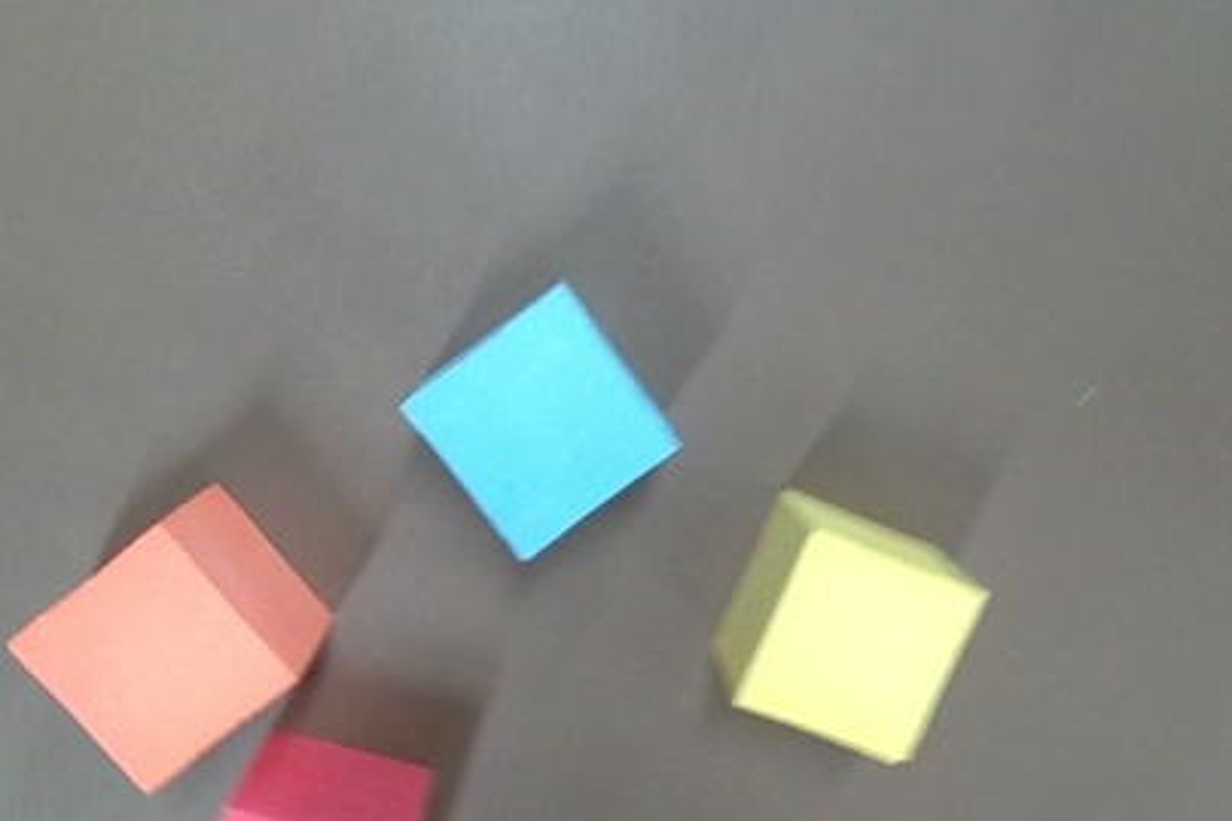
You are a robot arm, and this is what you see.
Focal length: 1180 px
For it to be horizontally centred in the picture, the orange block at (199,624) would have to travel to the right.
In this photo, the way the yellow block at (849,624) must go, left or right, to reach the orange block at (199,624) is left.
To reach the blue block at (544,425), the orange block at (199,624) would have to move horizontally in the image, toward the right.
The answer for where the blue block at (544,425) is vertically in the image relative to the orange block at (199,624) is up.
